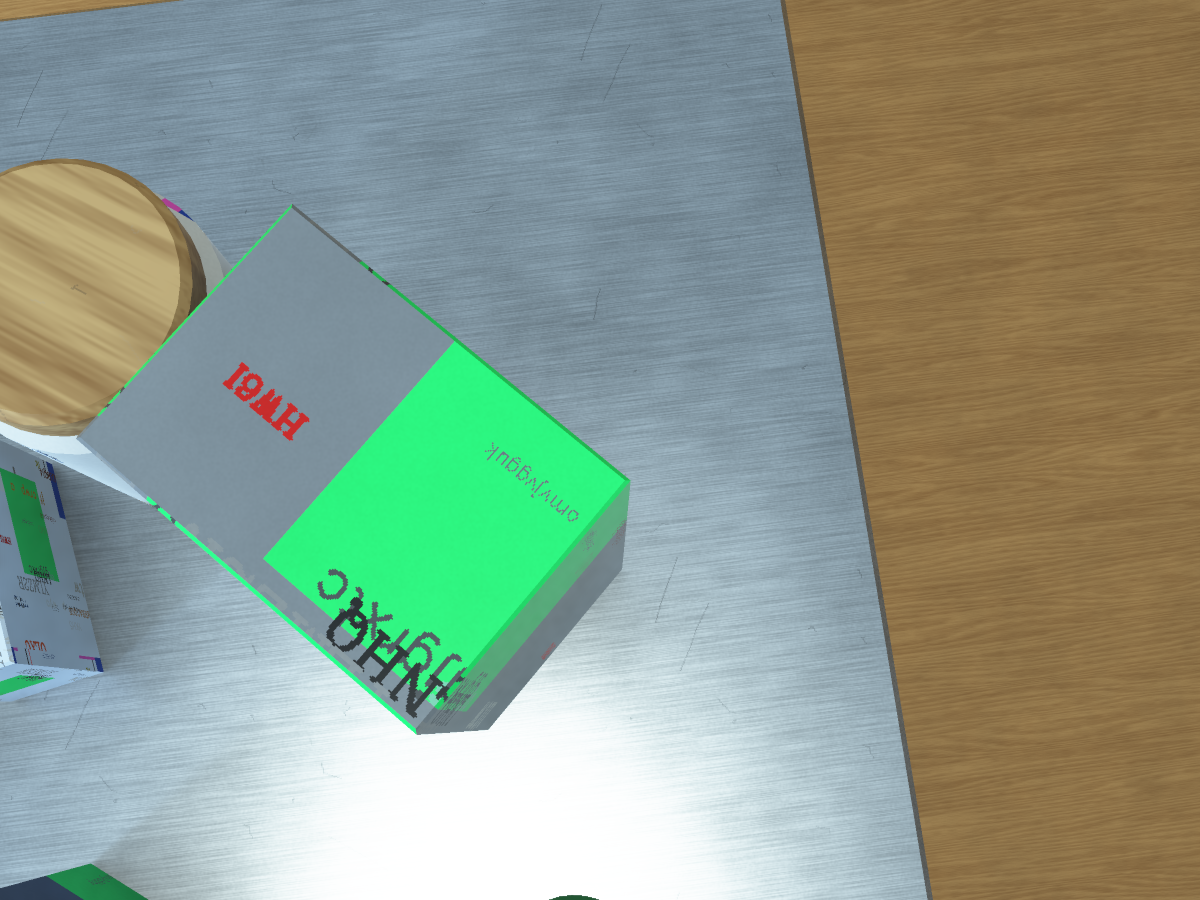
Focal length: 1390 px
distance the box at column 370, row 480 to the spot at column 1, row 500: 16.3 centimeters
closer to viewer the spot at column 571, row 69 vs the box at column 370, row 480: The box at column 370, row 480
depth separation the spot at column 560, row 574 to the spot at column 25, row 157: 17.0 centimeters
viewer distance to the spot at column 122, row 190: 29.6 centimeters
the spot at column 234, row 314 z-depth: 27.0 centimeters
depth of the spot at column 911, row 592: 107.6 centimeters
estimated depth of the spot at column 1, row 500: 37.6 centimeters
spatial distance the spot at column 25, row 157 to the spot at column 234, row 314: 21.9 centimeters
